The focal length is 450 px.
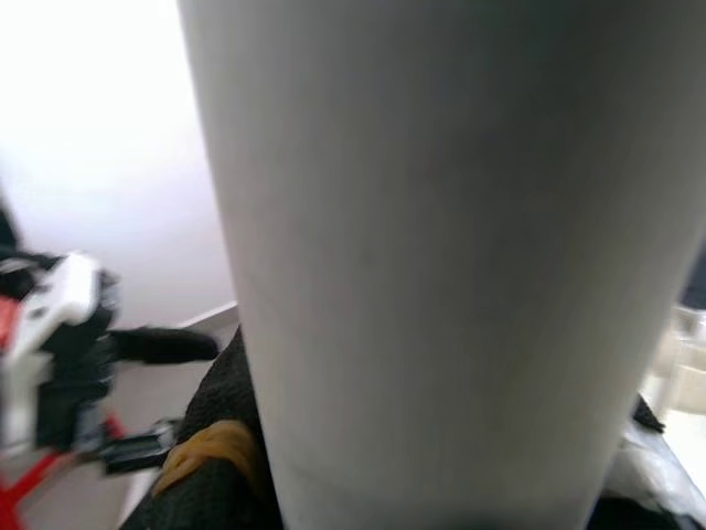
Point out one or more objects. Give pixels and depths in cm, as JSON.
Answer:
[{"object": "leg", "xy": [441, 254], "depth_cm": 5.2}]

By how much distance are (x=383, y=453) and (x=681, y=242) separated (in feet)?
0.156

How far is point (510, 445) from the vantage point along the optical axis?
6.1cm

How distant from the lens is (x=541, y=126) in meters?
0.048

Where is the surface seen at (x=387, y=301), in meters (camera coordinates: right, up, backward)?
(0.004, -0.005, -0.054)

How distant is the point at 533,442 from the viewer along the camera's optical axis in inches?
2.41

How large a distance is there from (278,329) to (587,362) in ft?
0.135

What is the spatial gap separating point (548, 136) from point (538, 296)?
0.061ft

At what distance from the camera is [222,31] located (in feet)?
0.170

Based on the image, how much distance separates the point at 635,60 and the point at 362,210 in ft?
0.108

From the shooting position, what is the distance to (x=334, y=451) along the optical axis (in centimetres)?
6.4

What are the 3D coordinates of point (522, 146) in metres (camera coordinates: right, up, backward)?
(0.018, 0.012, -0.048)

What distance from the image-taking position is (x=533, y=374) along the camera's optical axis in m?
0.057

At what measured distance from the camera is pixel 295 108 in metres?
0.051

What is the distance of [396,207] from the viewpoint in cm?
5.1
